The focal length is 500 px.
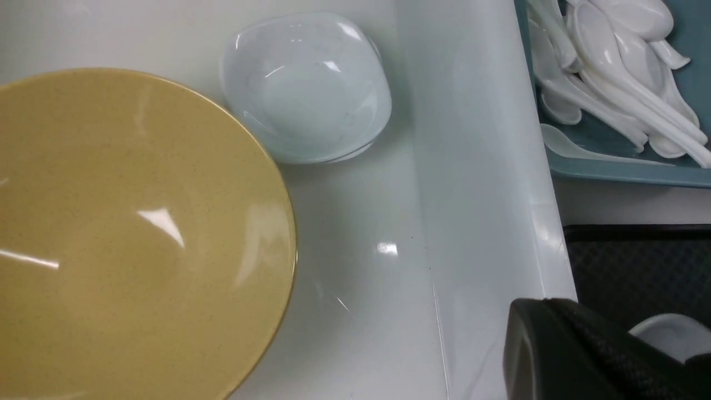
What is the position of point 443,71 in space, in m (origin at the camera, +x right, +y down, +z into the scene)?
(0.062, -0.097, 0.363)

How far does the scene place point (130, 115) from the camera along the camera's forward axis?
32.0cm

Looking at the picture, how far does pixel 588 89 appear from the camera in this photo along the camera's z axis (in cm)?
44.1

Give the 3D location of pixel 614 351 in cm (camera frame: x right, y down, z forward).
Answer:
(4.8, 2.7, 9.4)

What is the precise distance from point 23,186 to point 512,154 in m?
0.296

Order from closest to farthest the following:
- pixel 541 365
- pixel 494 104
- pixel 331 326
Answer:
1. pixel 541 365
2. pixel 494 104
3. pixel 331 326

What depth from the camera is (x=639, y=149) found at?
1.433 ft

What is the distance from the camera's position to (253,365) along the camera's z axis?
26.9 cm

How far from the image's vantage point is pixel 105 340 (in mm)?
317

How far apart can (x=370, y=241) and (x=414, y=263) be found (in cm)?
3.8

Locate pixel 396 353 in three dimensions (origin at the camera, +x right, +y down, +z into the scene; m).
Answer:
(0.029, 0.110, 0.374)

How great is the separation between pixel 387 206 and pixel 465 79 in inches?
4.83

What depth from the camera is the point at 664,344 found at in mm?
396

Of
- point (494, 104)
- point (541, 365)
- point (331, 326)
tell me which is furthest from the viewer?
point (331, 326)

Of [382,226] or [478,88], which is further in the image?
[382,226]

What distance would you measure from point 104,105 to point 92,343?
0.148 metres

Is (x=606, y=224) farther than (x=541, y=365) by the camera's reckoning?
Yes

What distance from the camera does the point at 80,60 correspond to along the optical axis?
0.408 metres

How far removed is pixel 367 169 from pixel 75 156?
8.25 inches

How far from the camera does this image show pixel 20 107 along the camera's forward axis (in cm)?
29.7

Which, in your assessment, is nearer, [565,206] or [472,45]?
[472,45]

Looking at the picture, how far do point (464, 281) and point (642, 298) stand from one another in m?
0.178

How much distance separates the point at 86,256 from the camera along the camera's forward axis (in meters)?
0.339
